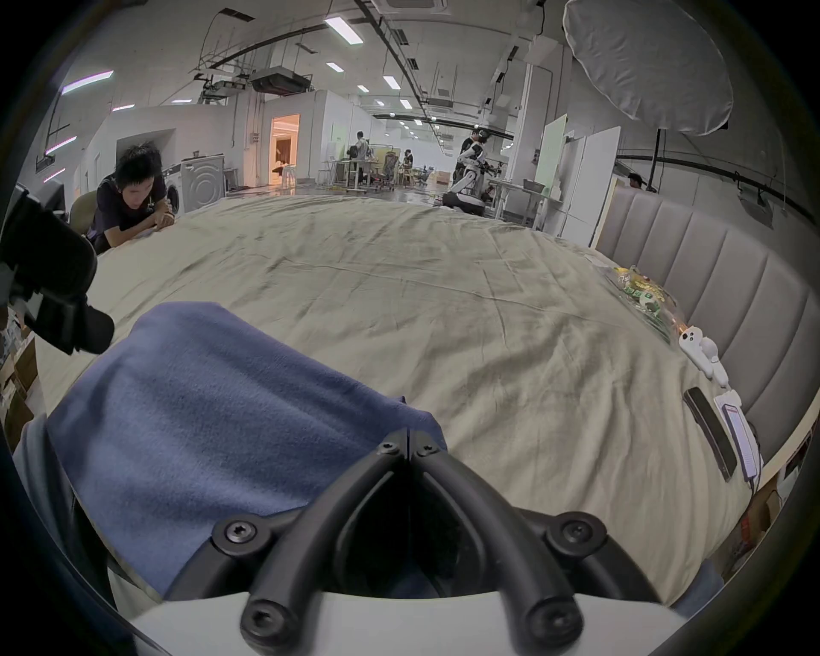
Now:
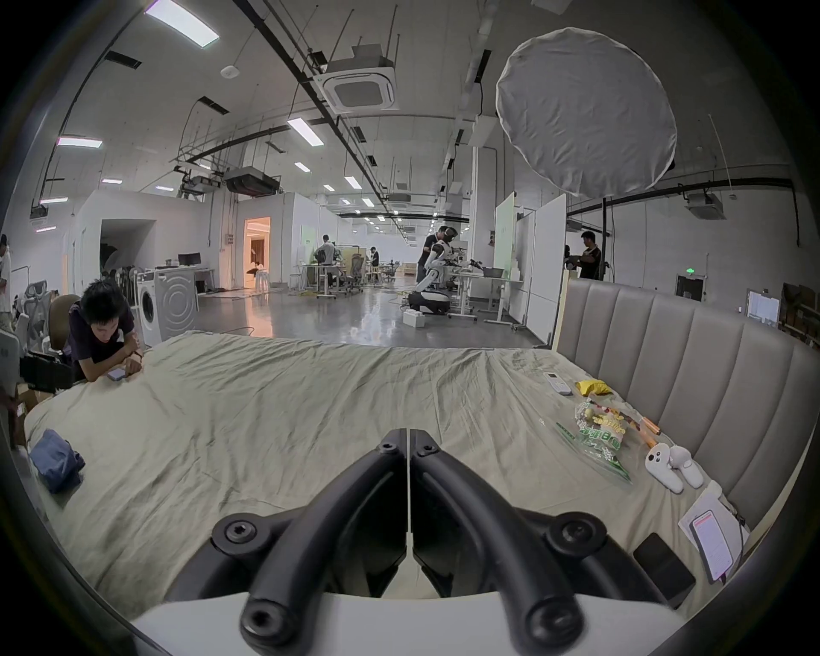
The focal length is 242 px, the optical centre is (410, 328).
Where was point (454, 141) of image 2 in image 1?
[507, 56]
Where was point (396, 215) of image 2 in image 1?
[434, 121]
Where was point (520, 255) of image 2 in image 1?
[564, 176]
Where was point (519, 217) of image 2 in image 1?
[568, 140]
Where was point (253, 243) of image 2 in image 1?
[278, 143]
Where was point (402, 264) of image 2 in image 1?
[435, 171]
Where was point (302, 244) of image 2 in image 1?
[332, 141]
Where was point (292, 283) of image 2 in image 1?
[320, 178]
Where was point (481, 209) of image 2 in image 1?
[529, 127]
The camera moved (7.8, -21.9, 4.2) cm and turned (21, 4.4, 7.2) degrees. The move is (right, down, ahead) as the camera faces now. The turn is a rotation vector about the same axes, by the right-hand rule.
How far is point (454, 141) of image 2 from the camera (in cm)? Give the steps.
In image 1: (507, 56)
Lens distortion: too large to triangulate
Estimated depth ~ 521.5 cm
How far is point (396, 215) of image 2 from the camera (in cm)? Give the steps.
In image 1: (434, 121)
Lens distortion: too large to triangulate
Estimated depth ~ 689.6 cm
